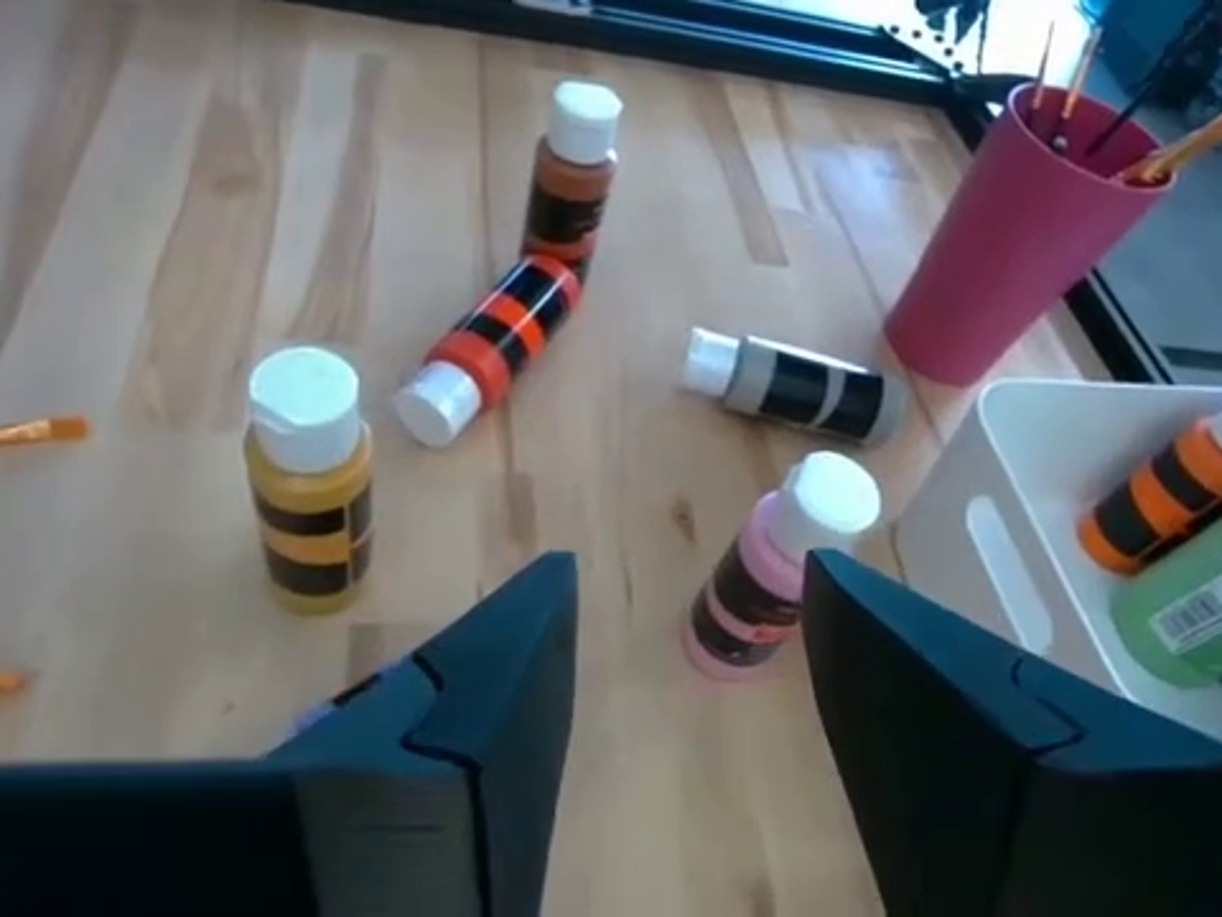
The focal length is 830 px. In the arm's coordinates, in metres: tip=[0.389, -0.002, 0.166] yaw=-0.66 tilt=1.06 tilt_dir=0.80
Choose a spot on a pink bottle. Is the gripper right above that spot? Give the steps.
Pink bottle: pixel (818, 513)
Going straight down, the gripper lands at: (552, 893)
Offset right in the picture ≈ 0.057 m
Offset up in the picture ≈ 0.077 m
Picture right, in the arm's axes = (cos(yaw), sin(yaw)) = (cos(-0.66), sin(-0.66)) = (0.790, -0.613)
Picture up, in the arm's axes = (-sin(yaw), cos(yaw)) = (0.613, 0.790)
Move = offset right × picture right + offset up × picture up = 0.057 × (0.790, -0.613) + 0.077 × (0.613, 0.790) = (0.092, 0.026) m
Goal = tip + move = (0.389, -0.002) + (0.092, 0.026) = (0.481, 0.024) m
Length of the move = √(0.092² + 0.026²) = 0.096 m
Lined up (within 0.02 m)? 0.096 ≥ 0.02, so no
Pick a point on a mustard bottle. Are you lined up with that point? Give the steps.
Mustard bottle: pixel (309, 449)
Going straight down, the gripper lands at: (552, 893)
Offset right in the picture ≈ -0.078 m
Offset up in the picture ≈ 0.081 m
Picture right, in the arm's axes = (cos(yaw), sin(yaw)) = (cos(-0.66), sin(-0.66)) = (0.790, -0.613)
Picture up, in the arm's axes = (-sin(yaw), cos(yaw)) = (0.613, 0.790)
Move = offset right × picture right + offset up × picture up = -0.078 × (0.790, -0.613) + 0.081 × (0.613, 0.790) = (-0.012, 0.112) m
Goal = tip + move = (0.389, -0.002) + (-0.012, 0.112) = (0.377, 0.110) m
Length of the move = √((-0.012)² + 0.112²) = 0.113 m
Lined up (within 0.02 m)? 0.113 ≥ 0.02, so no
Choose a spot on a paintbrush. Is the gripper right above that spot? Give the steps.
Paintbrush: pixel (59, 429)
Going straight down, the gripper lands at: (552, 893)
Offset right in the picture ≈ -0.187 m
Offset up in the picture ≈ 0.138 m
Picture right, in the arm's axes = (cos(yaw), sin(yaw)) = (cos(-0.66), sin(-0.66)) = (0.790, -0.613)
Picture up, in the arm's axes = (-sin(yaw), cos(yaw)) = (0.613, 0.790)
Move = offset right × picture right + offset up × picture up = -0.187 × (0.790, -0.613) + 0.138 × (0.613, 0.790) = (-0.063, 0.224) m
Goal = tip + move = (0.389, -0.002) + (-0.063, 0.224) = (0.326, 0.222) m
Length of the move = √((-0.063)² + 0.224²) = 0.233 m
Lined up (within 0.02 m)? 0.233 ≥ 0.02, so no
